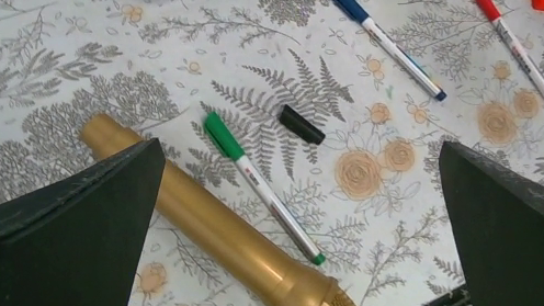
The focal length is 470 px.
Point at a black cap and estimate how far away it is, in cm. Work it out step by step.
Pixel: (301, 124)
Endpoints: (279, 111), (321, 143)
Size in the image = √((321 − 279)² + (143 − 111)²) = 53 px
True size ≈ 4.2 cm
Distance = focal length × true size / size in the image = 470 × 4.2 / 53 = 37.2 cm
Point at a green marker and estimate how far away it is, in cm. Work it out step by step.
Pixel: (261, 187)
Endpoints: (206, 115), (317, 264)
Size in the image = √((317 − 206)² + (264 − 115)²) = 186 px
True size ≈ 14.0 cm
Distance = focal length × true size / size in the image = 470 × 14.0 / 186 = 35.4 cm
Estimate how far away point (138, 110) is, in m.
0.361
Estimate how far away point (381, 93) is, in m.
0.417
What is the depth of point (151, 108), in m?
0.364
